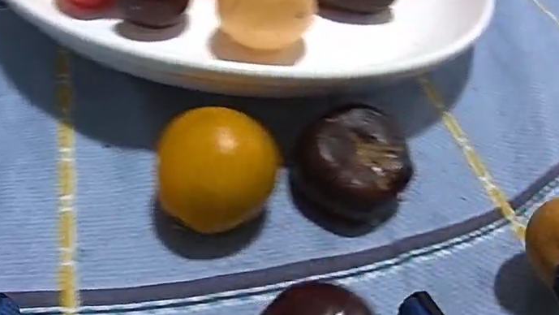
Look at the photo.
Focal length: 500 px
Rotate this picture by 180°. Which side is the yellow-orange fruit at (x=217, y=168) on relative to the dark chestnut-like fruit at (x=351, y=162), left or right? right
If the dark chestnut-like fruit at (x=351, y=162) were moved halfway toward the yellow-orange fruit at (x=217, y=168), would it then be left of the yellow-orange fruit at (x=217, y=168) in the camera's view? no
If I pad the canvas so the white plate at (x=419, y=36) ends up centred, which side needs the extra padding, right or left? right
